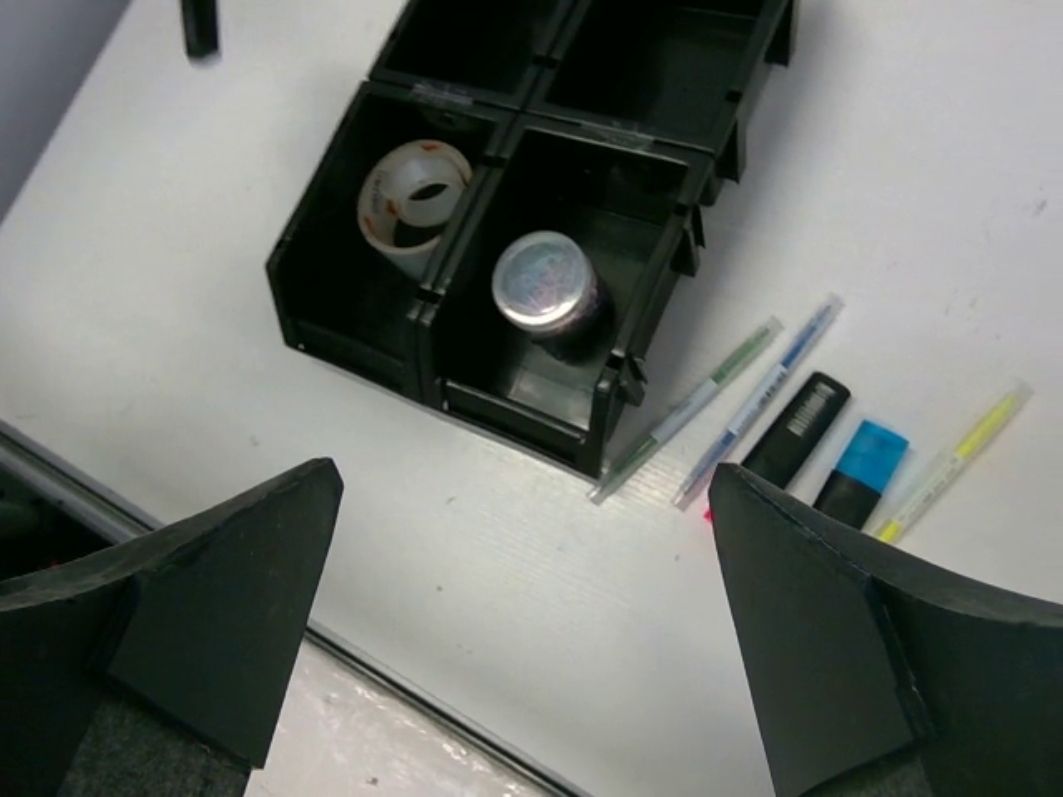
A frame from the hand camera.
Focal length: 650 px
### How far is the thin yellow pen at pixel <955, 460> from where the picture was taken in inches?
13.3

### Tell me the distance between the grey-white cylinder at pixel <543, 284> and the blue highlighter at pixel <864, 470>. In inches, please.
7.9

### Judging by the image, how wide do you think the grey-white cylinder at pixel <543, 284> is in inches?
2.6

### How far back from the lens is the grey-white cylinder at pixel <543, 284> in inches?
14.8

### Could you estimate how far the blue highlighter at pixel <864, 470> is from the camera in inches?
13.4

